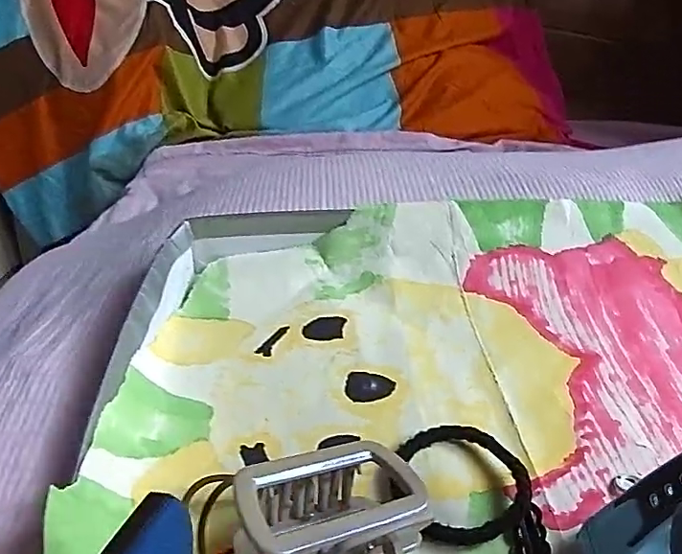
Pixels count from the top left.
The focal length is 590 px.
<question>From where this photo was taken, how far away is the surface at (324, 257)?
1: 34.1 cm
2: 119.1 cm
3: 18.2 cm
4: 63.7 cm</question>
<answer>1: 34.1 cm</answer>
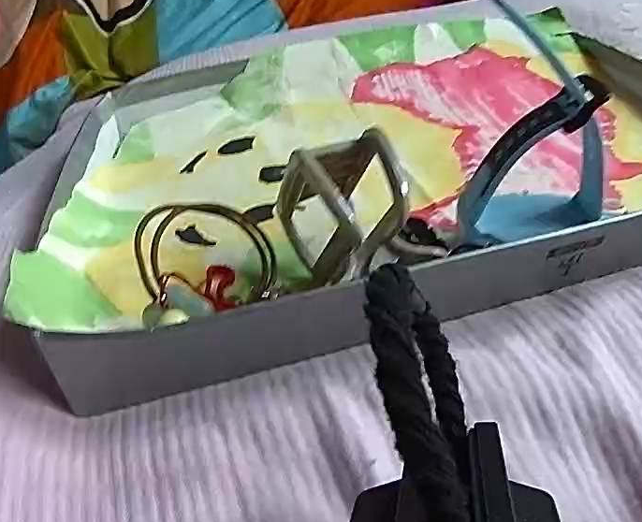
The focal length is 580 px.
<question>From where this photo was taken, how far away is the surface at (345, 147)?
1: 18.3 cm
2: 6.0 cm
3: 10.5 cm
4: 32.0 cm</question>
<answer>1: 18.3 cm</answer>
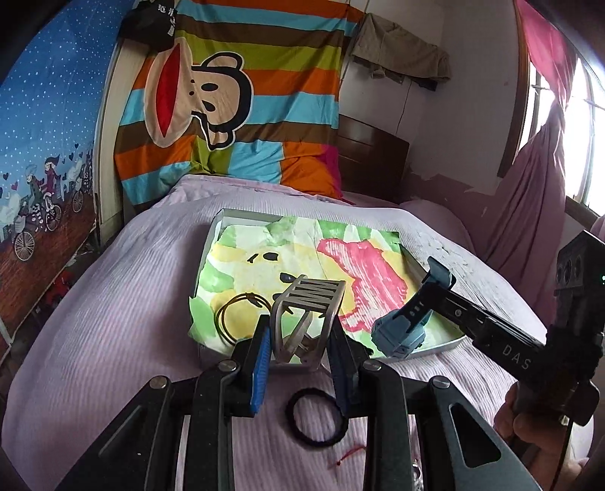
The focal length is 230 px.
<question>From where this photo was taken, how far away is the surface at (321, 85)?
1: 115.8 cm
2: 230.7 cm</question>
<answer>1: 115.8 cm</answer>
